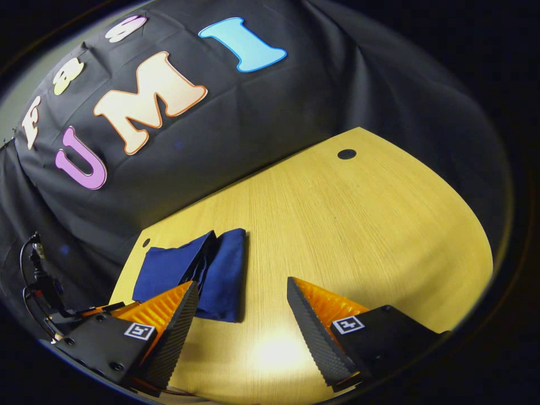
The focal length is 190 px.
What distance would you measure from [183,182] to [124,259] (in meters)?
0.82

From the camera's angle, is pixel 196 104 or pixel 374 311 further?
pixel 196 104

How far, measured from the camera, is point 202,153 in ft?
2.09

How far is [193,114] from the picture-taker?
539 millimetres

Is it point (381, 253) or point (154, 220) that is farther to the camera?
point (154, 220)

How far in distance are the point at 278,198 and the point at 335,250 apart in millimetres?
267

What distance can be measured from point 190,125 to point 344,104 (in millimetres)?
630

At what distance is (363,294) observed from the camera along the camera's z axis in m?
0.23

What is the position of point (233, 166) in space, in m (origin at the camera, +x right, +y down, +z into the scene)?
(-0.145, -0.164, 0.705)

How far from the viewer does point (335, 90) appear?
573mm

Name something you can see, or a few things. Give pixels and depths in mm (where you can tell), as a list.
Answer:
- table (358, 225): 350 mm
- jeans (195, 273)

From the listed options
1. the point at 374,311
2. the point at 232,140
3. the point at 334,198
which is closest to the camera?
the point at 374,311

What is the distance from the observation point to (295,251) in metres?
0.37

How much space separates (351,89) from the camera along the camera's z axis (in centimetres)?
57.0

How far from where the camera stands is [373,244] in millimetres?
298

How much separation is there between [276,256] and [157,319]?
324mm

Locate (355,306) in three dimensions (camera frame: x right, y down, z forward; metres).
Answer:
(0.061, 0.077, 0.094)

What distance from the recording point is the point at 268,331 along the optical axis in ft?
0.80
